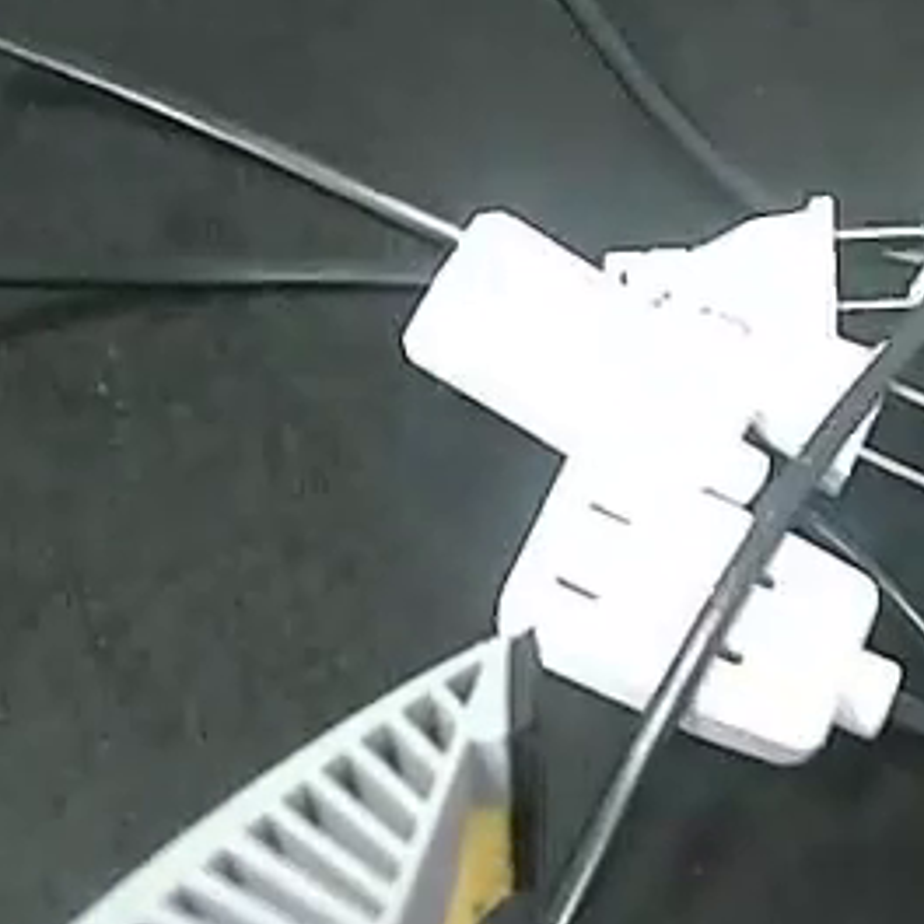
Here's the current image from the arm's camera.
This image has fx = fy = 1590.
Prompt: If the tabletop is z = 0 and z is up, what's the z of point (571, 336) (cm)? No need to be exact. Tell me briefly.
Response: Its height is 2 centimetres.

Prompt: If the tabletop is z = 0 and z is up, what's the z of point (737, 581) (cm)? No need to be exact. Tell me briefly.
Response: It's 2 centimetres up.

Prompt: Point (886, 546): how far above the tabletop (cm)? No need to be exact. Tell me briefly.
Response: It's 0 centimetres up.

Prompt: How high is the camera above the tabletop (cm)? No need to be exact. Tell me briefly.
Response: The camera is at 23 centimetres.

